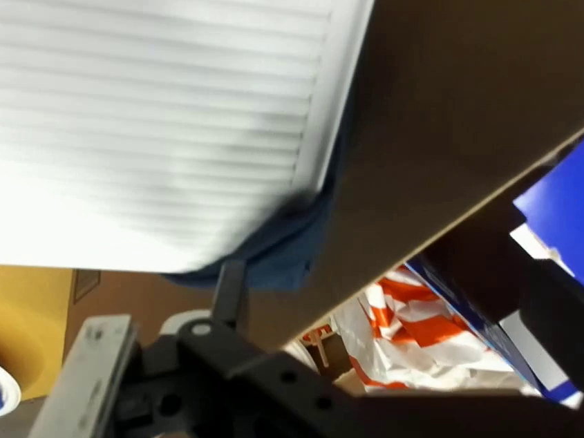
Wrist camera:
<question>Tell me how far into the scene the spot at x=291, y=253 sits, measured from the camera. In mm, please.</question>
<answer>187 mm</answer>
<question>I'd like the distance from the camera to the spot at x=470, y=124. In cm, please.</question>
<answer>26.9 cm</answer>
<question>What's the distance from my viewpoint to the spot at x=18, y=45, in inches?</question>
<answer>5.5 in</answer>
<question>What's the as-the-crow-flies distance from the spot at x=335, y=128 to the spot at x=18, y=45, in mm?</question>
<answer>94 mm</answer>
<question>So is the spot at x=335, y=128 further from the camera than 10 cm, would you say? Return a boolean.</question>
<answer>true</answer>
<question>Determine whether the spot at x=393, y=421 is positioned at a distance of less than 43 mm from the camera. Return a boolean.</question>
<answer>false</answer>
